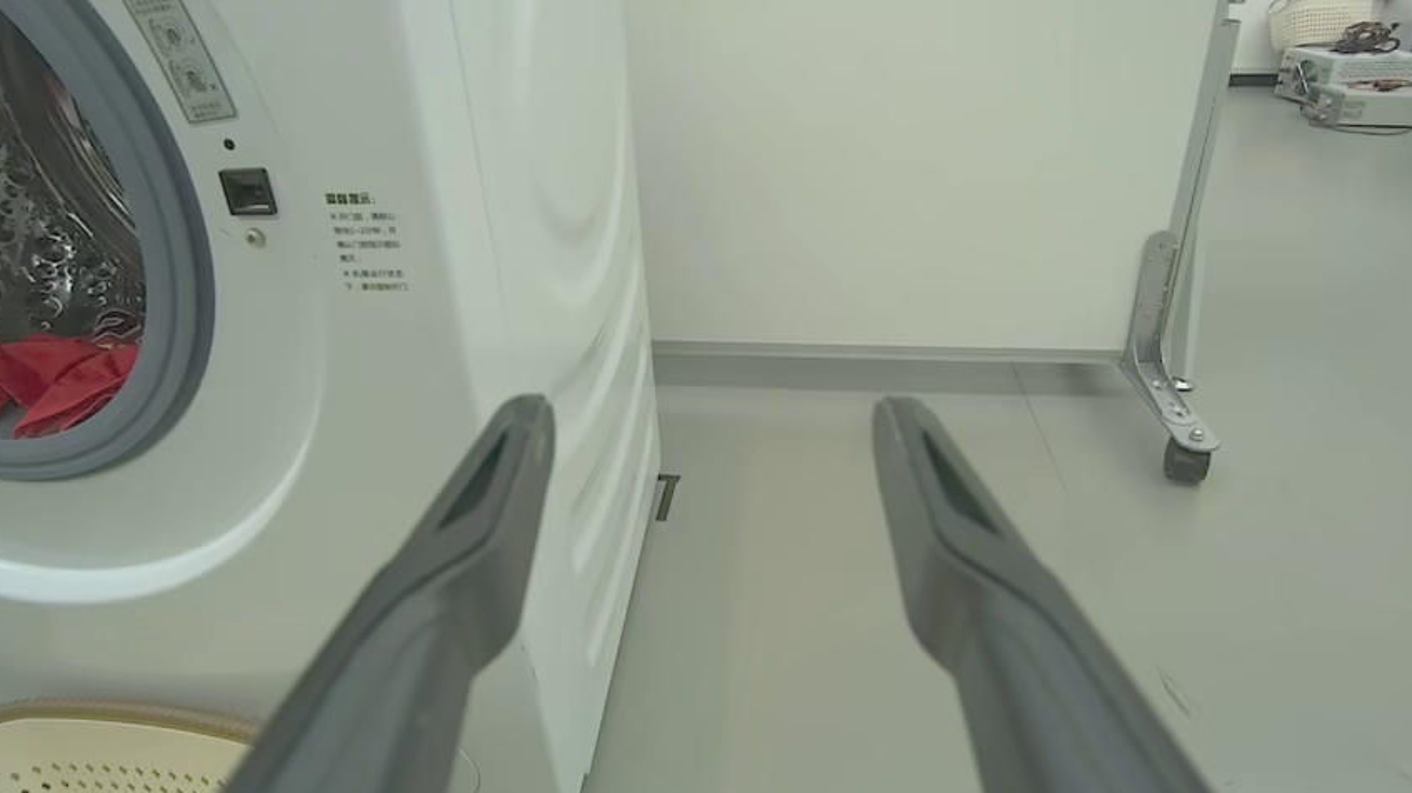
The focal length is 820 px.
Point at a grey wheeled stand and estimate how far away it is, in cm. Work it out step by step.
Pixel: (1189, 452)
Opposite edges: (1142, 256), (1184, 482)
Span in the image = √((1184 − 1142)² + (482 − 256)²) = 230 px
True span ≈ 26.5 cm
Depth = focal length × true span / span in the image = 820 × 26.5 / 230 = 94.5 cm
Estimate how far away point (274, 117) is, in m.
0.335
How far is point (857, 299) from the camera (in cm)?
100.5
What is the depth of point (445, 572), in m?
0.080
